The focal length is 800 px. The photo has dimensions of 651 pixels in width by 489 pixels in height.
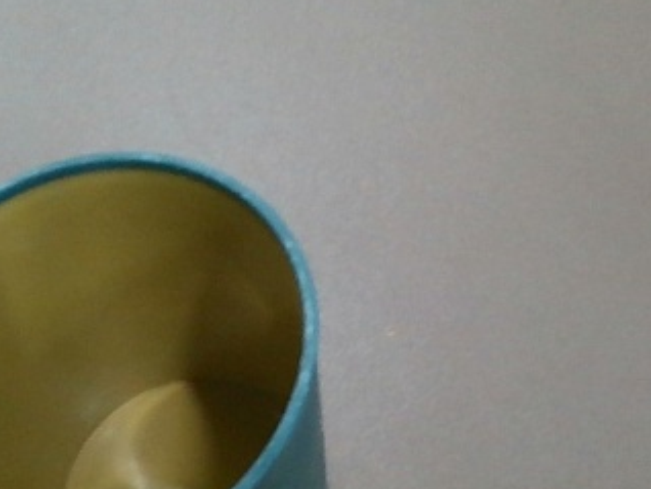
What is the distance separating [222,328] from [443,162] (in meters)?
0.117

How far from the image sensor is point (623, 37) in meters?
0.310

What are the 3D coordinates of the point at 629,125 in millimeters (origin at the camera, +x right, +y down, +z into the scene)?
(105, -40, 285)

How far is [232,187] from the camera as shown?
0.489 ft

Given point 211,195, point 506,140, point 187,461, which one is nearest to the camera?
point 211,195

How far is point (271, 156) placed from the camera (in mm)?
284

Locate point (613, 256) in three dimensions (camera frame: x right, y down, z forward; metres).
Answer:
(0.090, 0.004, 0.253)

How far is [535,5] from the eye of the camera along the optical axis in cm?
32.3

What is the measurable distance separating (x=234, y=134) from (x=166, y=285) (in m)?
0.120

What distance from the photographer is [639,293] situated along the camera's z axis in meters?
0.245

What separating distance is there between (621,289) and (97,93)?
200 millimetres

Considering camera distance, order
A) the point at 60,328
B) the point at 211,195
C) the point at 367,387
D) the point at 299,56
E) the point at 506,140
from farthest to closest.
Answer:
the point at 299,56
the point at 506,140
the point at 367,387
the point at 60,328
the point at 211,195

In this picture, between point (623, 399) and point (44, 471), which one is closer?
point (44, 471)

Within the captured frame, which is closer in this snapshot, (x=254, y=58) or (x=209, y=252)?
(x=209, y=252)

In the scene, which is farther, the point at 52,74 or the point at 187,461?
the point at 52,74

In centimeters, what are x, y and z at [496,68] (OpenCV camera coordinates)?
(6.2, -6.4, 30.4)

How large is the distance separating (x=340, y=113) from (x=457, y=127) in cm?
4.2

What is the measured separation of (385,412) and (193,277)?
78mm

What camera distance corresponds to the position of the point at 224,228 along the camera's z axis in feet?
0.528

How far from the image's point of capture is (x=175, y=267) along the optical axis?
17.6 centimetres

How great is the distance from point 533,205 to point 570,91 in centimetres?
5.4

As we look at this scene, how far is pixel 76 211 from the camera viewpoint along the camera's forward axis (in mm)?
158

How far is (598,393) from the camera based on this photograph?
0.742 feet
